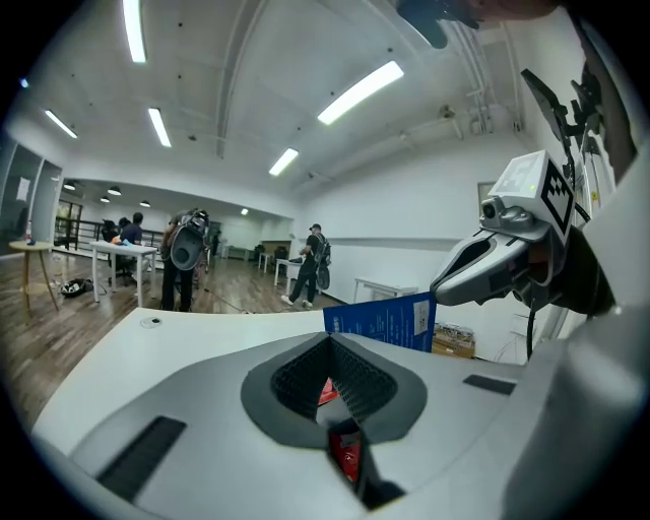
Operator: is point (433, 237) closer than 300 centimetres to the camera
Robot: Yep
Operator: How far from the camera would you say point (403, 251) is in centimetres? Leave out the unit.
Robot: 226
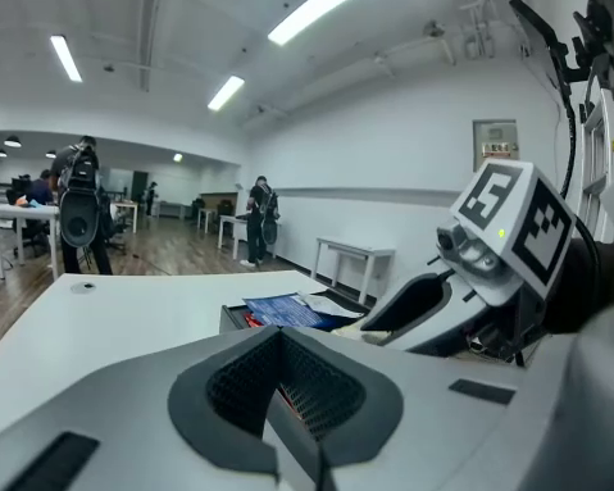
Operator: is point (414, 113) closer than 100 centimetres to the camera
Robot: Nope
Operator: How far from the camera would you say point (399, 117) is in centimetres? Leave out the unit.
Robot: 206
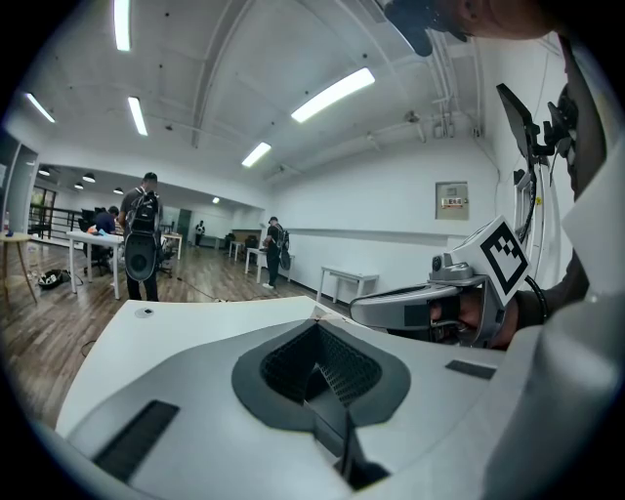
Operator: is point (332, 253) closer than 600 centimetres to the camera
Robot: Yep
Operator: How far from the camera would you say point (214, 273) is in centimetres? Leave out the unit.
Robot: 307
